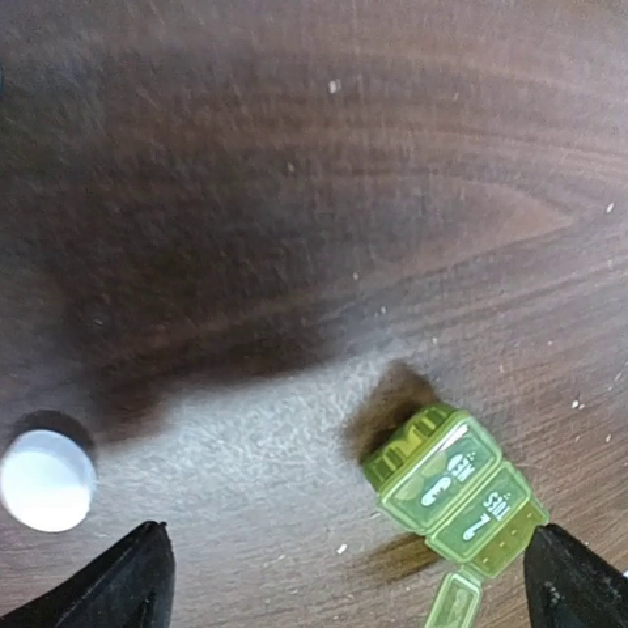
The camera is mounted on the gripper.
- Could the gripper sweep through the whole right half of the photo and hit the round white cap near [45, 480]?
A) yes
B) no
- B
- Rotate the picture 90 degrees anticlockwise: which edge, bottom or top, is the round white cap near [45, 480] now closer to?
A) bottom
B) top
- A
